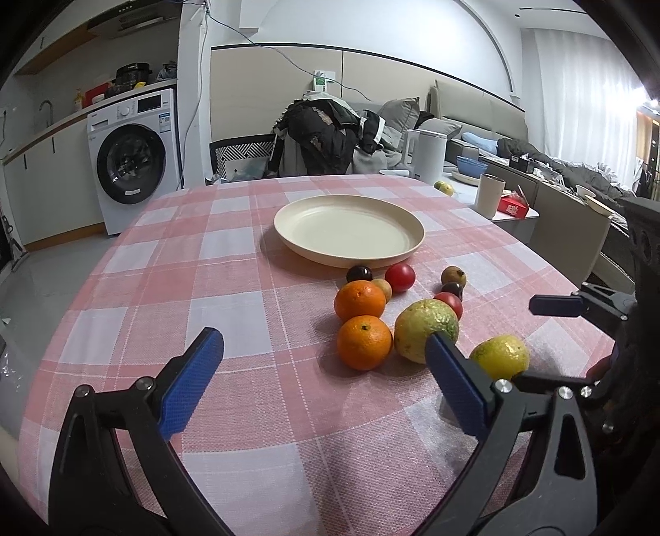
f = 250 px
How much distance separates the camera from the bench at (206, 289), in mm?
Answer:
287 millimeters.
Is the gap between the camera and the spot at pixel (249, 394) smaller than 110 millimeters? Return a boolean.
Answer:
false
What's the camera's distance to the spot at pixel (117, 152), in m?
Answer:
That's 1.165 meters.
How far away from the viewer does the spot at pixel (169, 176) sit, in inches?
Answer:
57.8 inches from the camera.
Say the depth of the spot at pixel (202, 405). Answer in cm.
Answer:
I'd estimate 16.2 centimeters.
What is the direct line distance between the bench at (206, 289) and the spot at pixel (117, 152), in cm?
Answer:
I get 168.9 centimeters.
